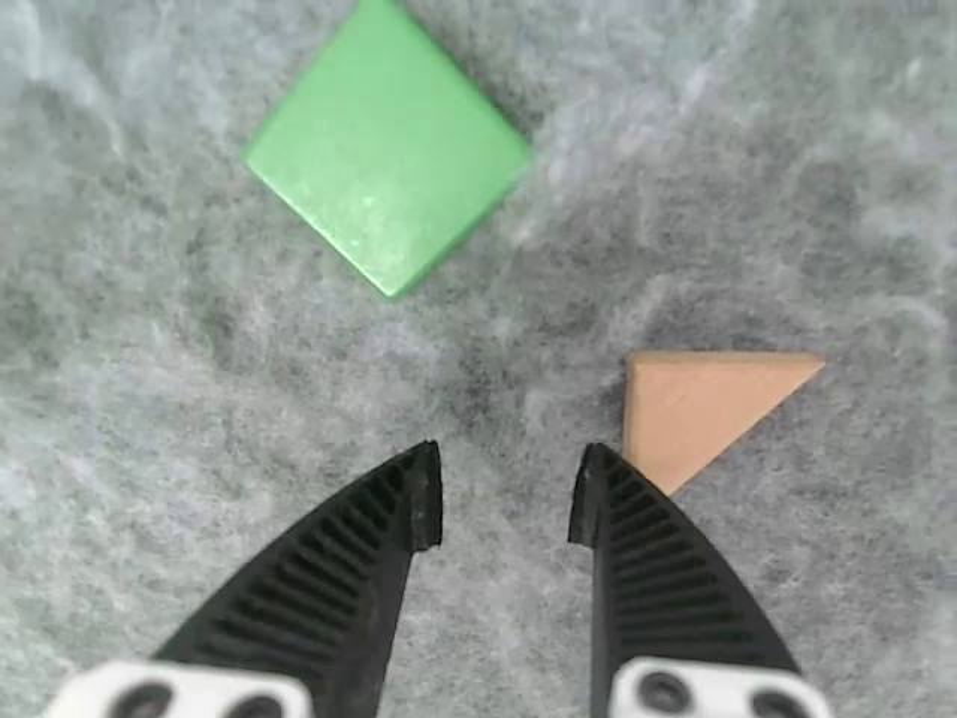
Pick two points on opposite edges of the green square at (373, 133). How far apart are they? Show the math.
True span ≈ 3.6 cm
Opposite edges: (305, 70), (473, 226)
Apparent span = √((473 - 305)² + (226 - 70)²) = 229 px
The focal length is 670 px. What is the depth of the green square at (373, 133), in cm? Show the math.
Depth = focal length × true span / apparent span = 670 × 3.6 / 229 = 10.5 cm
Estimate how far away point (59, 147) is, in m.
0.12
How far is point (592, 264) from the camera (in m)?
0.12
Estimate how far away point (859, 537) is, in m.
0.14
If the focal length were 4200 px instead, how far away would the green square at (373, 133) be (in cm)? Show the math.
Depth = focal length × true span / apparent span = 4200 × 3.6 / 229 = 66.0 cm
